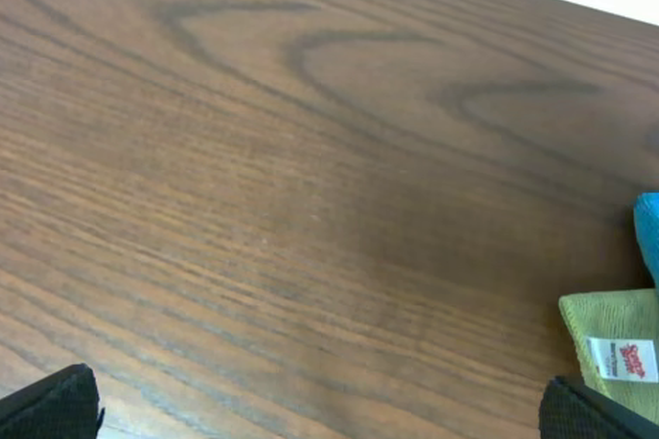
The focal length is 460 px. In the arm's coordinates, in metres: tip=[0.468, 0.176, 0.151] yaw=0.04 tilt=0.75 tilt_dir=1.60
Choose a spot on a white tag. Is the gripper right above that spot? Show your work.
White tag: at (623, 356)
Spot straight below the gripper: (313, 400)
Gap right in the image ≈ 0.161 m
Gap up in the image ≈ 0.022 m
Image right, in the arm's axes = (cos(yaw), sin(yaw)) = (cos(0.04), sin(0.04)) = (0.999, 0.040)
Image up, in the arm's axes = (-sin(yaw), cos(yaw)) = (-0.040, 0.999)
Move = gap right × image right + gap up × image up = 0.161 × (0.999, 0.040) + 0.022 × (-0.040, 0.999) = (0.160, 0.028) m
Goal = tip + move = (0.468, 0.176) + (0.160, 0.028) = (0.628, 0.204) m
Distance to move = √(0.160² + 0.028²) = 0.162 m
Lined up (within 0.02 m)? 0.162 ≥ 0.02, so no
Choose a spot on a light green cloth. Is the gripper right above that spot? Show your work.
Light green cloth: at (623, 314)
Spot straight below the gripper: (313, 400)
Gap right in the image ≈ 0.170 m
Gap up in the image ≈ 0.045 m
Image right, in the arm's axes = (cos(yaw), sin(yaw)) = (cos(0.04), sin(0.04)) = (0.999, 0.040)
Image up, in the arm's axes = (-sin(yaw), cos(yaw)) = (-0.040, 0.999)
Move = gap right × image right + gap up × image up = 0.170 × (0.999, 0.040) + 0.045 × (-0.040, 0.999) = (0.168, 0.052) m
Goal = tip + move = (0.468, 0.176) + (0.168, 0.052) = (0.636, 0.228) m
Distance to move = √(0.168² + 0.052²) = 0.176 m
Lined up (within 0.02 m)? 0.176 ≥ 0.02, so no
